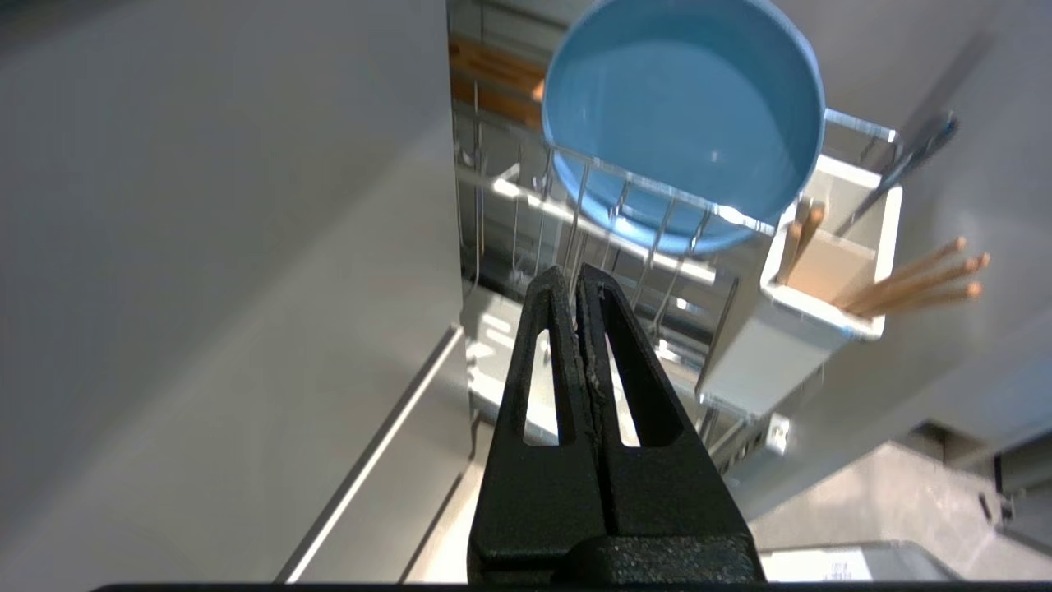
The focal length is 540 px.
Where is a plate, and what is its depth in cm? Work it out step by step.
Position in the image: (682, 123)
Edges: (543, 127), (824, 127)
Size in the image = 824 − 543 = 281 px
Physical size ≈ 20.6 cm
Depth = focal length × physical size / size in the image = 540 × 20.6 / 281 = 39.6 cm
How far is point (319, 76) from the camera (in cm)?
22.2
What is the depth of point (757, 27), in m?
0.352
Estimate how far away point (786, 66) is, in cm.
35.6
